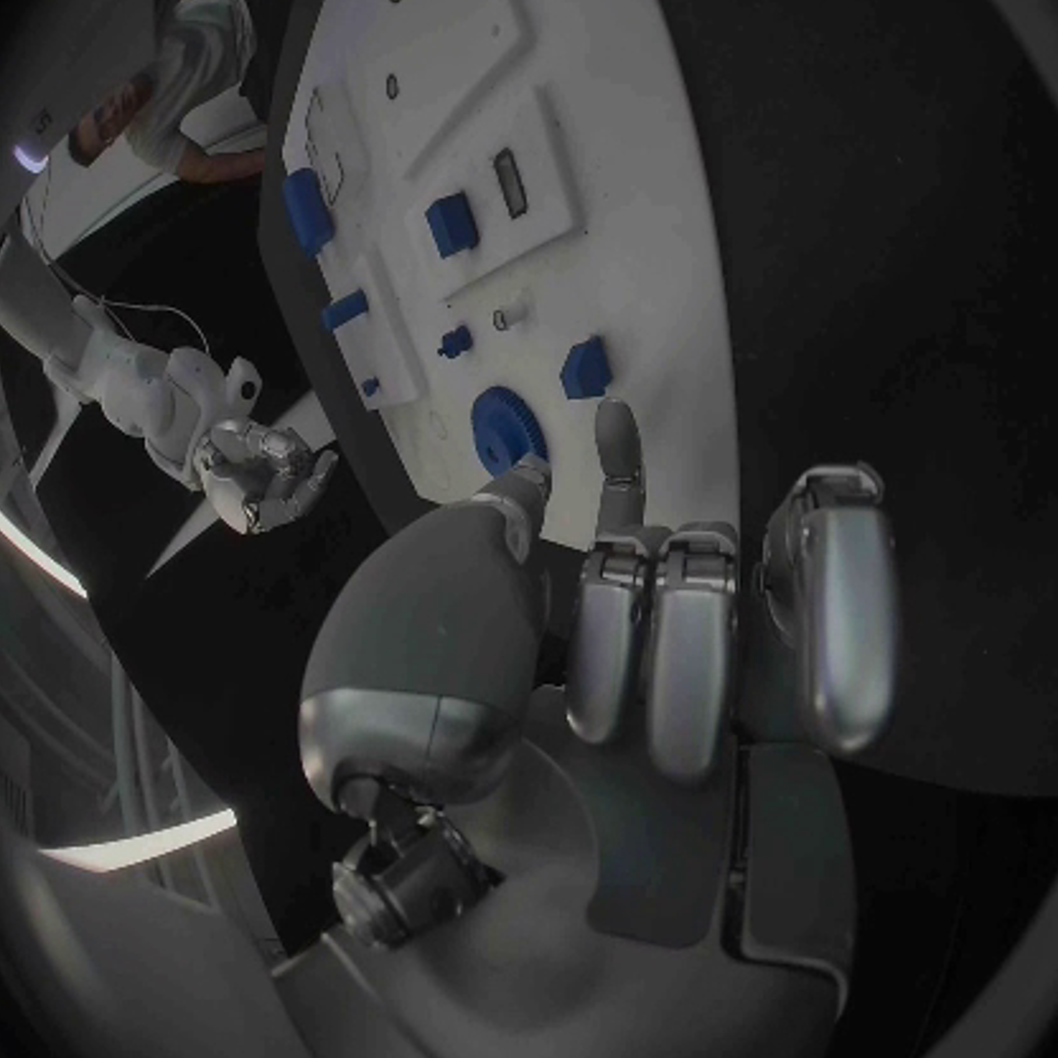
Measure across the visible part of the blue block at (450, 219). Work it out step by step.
True size ≈ 2.2 cm
Edge pixels: (444, 200), (461, 251)
Size in the image = √((461 − 444)² + (251 − 200)²) = 54 px
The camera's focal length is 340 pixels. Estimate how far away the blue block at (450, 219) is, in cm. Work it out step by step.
Depth = focal length × true size / size in the image = 340 × 2.2 / 54 = 13.9 cm
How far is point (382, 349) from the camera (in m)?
0.260
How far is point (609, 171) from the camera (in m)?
0.104
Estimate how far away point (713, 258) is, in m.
0.100
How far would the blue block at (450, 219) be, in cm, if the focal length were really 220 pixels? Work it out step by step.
Depth = focal length × true size / size in the image = 220 × 2.2 / 54 = 9.0 cm
